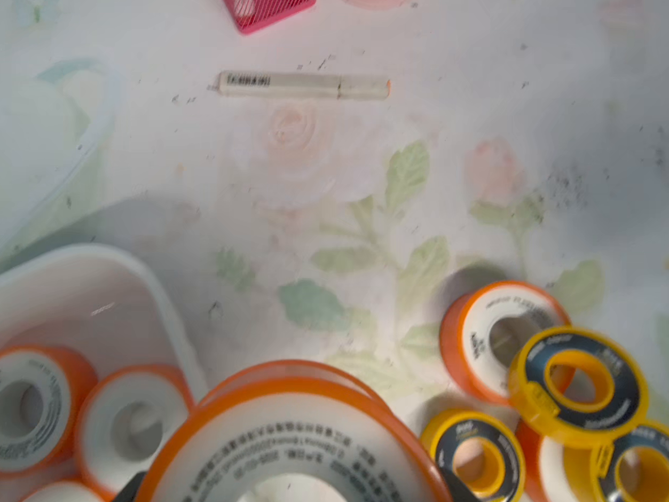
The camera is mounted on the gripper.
camera depth of the surface at 254,108:
274 mm
the surface at 390,349 depth (from camera):
241 mm
straight-line distance the surface at 550,189 to the surface at 430,229:
93 mm
the surface at 254,108 / the surface at 264,178 distance:
55 mm
distance the surface at 390,349 to the surface at 472,104:
184 mm
camera-to-surface at 411,264 distance:
257 mm
depth of the surface at 472,104:
292 mm
the surface at 264,178 z distance from camera:
261 mm
